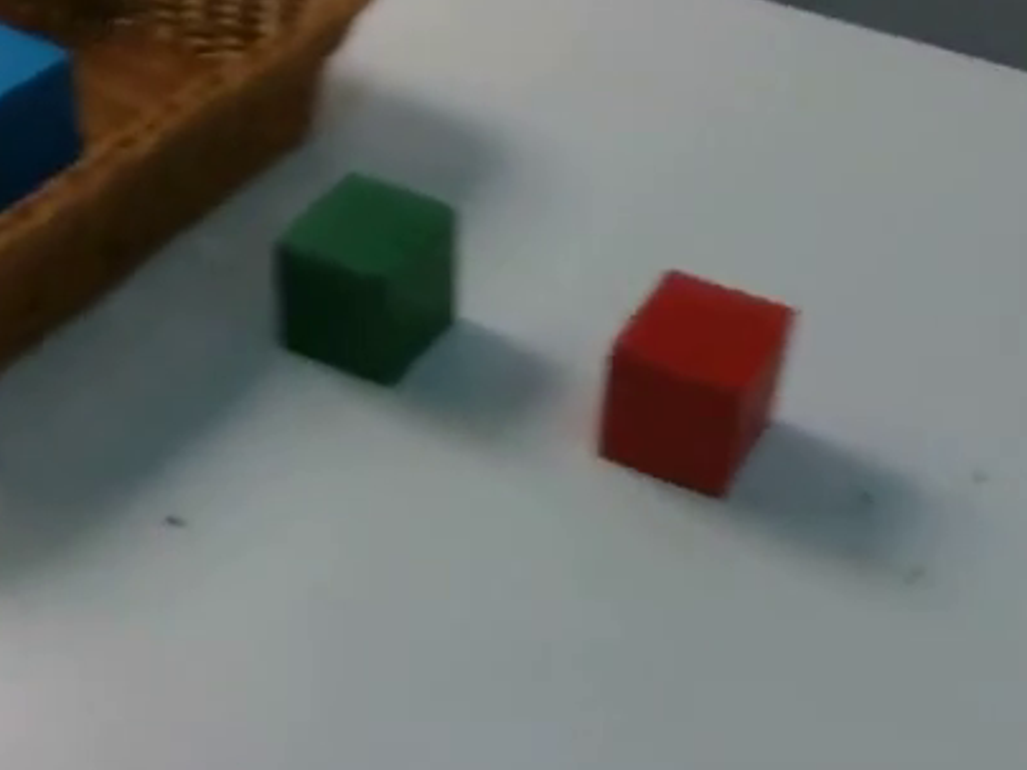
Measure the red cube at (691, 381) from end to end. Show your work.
Actual span ~ 6.8 cm
Opposite edges: (660, 476), (723, 288)
Span in pixels = sqrt((723 - 660)**2 + (476 - 288)**2) = 198 px
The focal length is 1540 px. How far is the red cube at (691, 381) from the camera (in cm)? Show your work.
Distance from the camera = focal length * actual span / span in pixels = 1540 * 6.8 / 198 = 52.9 cm
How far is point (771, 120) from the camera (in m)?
0.699
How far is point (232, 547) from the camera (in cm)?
52.7
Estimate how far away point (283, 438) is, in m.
0.563
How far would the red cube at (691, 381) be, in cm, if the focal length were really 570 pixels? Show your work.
Distance from the camera = focal length * actual span / span in pixels = 570 * 6.8 / 198 = 19.6 cm
